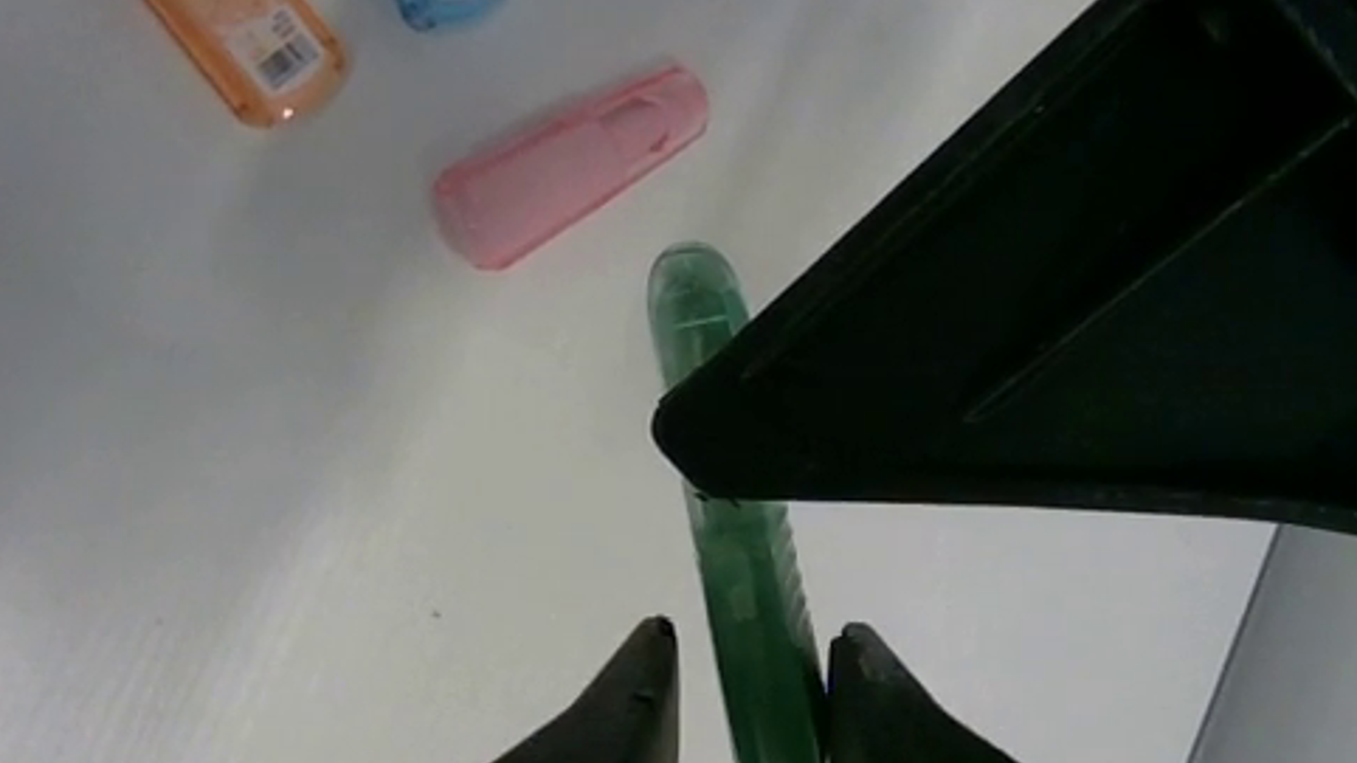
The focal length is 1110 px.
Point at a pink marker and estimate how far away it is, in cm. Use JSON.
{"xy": [505, 198], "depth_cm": 27.8}
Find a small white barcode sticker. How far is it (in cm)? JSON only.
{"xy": [274, 43], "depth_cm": 23.3}
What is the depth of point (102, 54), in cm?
22.4
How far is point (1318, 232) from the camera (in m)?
0.115
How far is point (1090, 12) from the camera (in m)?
0.109
